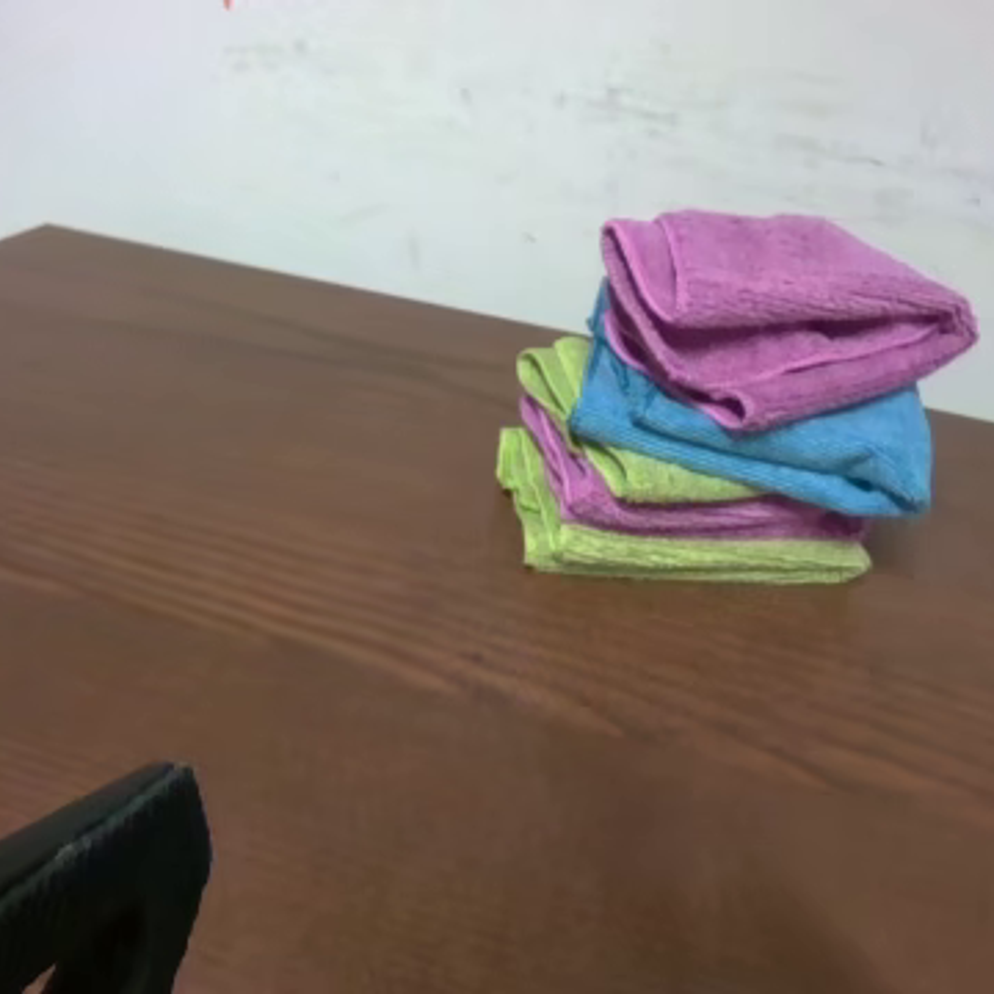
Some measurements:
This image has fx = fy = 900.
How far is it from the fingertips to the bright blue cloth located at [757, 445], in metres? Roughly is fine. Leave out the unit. 0.29
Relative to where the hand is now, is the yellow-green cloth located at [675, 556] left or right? right
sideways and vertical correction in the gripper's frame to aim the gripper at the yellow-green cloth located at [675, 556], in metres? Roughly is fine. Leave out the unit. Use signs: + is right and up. 0.03, -0.12
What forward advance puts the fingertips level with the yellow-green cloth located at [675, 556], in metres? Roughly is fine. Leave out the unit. 0.27
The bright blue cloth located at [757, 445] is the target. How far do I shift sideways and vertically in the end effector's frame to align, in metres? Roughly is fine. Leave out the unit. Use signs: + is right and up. 0.06, -0.07
